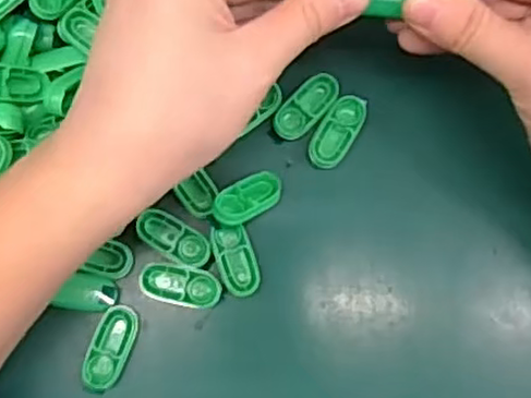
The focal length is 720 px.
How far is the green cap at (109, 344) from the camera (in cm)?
30.2
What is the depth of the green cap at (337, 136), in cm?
31.8
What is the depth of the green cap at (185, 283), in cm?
30.7
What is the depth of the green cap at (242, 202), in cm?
30.7
